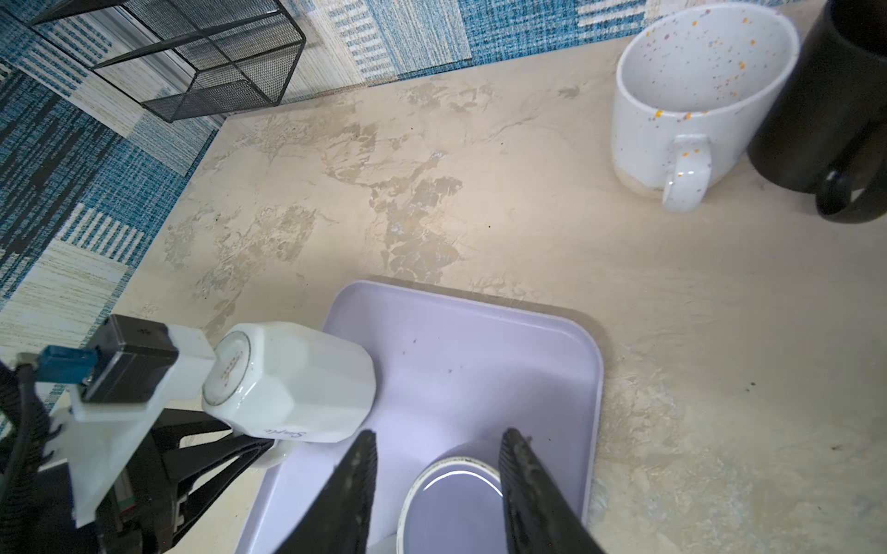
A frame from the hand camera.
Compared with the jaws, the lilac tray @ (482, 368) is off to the right.
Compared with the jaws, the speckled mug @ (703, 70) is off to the right.
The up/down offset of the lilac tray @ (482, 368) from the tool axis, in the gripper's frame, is 0.100 m down.
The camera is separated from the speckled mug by 0.233 m.
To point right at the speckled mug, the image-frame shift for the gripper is up.
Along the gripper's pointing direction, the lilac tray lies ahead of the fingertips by 0.141 m.
